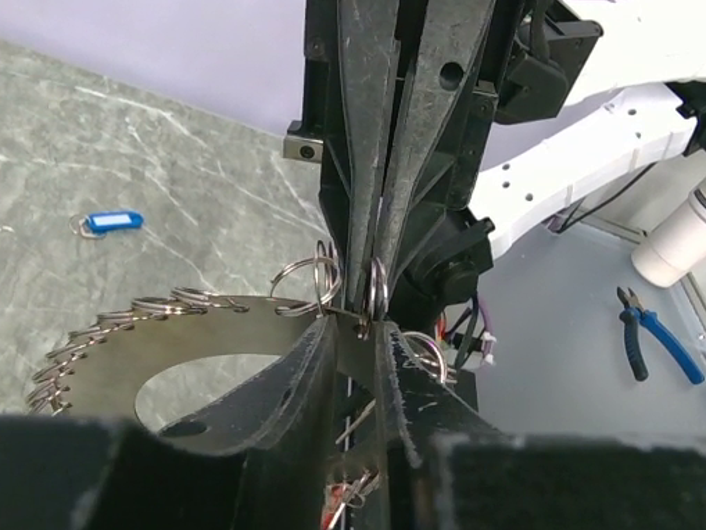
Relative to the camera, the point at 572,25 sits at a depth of 29.4 centimetres.
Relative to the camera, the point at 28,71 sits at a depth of 59.7 centimetres.
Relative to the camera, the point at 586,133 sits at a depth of 43.8 centimetres.
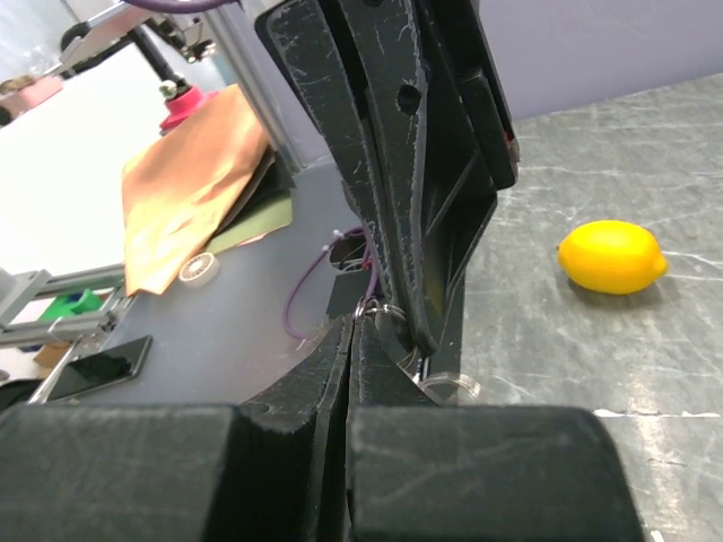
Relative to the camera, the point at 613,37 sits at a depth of 62.9 centimetres.
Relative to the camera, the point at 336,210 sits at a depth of 69.6 centimetres.
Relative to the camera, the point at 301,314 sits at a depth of 55.1 centimetres.
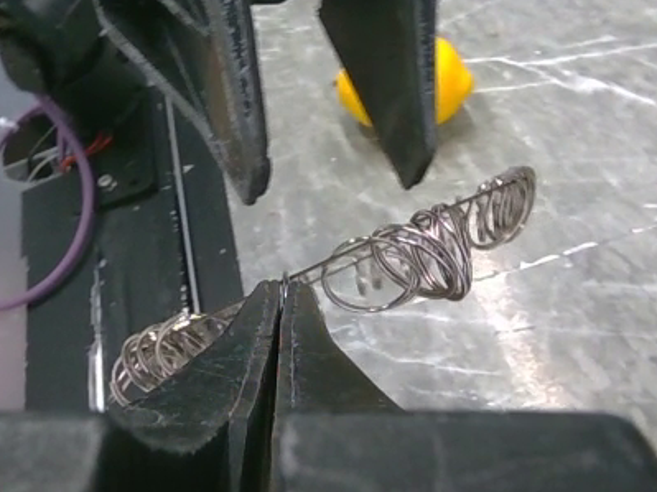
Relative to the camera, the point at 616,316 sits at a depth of 35.9 centimetres.
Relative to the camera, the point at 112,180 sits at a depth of 48.6 centimetres.
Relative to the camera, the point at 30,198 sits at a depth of 50.5 centimetres.
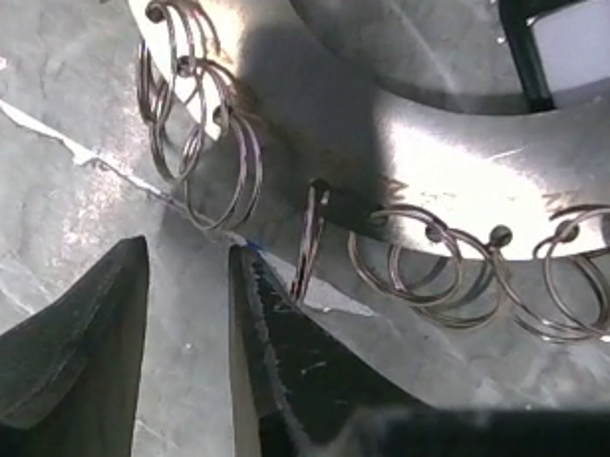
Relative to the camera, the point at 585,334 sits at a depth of 15.9 centimetres.
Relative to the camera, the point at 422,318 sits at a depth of 16.3 centimetres.
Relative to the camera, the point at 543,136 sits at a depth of 14.5 centimetres.
